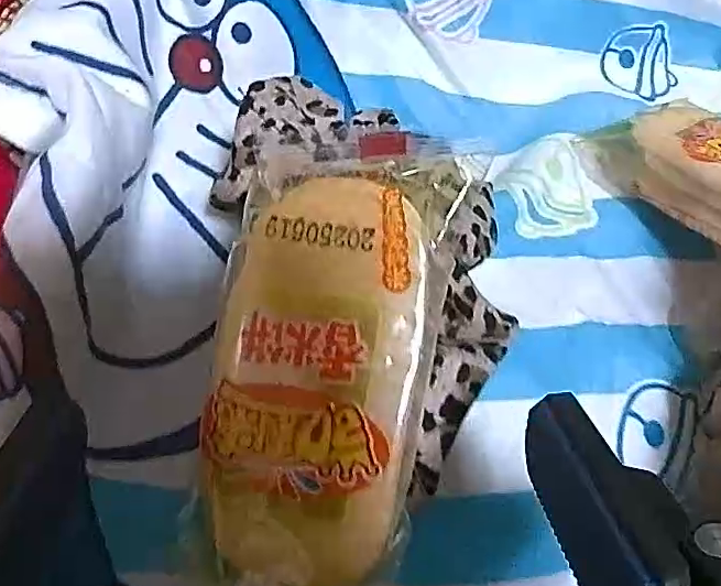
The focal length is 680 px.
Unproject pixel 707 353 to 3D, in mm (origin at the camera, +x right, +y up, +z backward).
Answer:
(102, -20, -182)

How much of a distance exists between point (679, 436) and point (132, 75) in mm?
178

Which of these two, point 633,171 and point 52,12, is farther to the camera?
point 633,171

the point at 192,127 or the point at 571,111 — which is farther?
the point at 571,111

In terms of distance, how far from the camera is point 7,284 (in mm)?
123

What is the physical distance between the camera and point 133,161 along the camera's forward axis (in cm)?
16.3

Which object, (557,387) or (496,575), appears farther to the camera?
(557,387)

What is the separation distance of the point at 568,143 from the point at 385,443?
0.137 metres

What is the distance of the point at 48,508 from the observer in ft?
0.291

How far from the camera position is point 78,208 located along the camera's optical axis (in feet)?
0.438

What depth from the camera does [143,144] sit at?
6.69 inches

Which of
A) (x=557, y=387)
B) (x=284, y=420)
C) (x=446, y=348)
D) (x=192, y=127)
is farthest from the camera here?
(x=192, y=127)

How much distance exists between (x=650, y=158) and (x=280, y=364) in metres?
0.142

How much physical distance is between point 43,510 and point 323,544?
0.169ft

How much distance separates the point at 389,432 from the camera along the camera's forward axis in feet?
0.397

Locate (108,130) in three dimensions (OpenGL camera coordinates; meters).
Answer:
(-0.059, 0.037, -0.148)

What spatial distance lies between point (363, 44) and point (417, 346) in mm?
125

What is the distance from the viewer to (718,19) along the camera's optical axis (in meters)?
0.230

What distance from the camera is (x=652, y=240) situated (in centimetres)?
20.5

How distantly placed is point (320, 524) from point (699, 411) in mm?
119

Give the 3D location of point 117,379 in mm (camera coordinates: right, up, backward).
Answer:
(-59, -22, -160)

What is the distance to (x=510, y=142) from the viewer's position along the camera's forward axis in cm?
21.4

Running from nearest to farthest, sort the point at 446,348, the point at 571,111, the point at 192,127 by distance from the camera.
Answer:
the point at 446,348, the point at 192,127, the point at 571,111
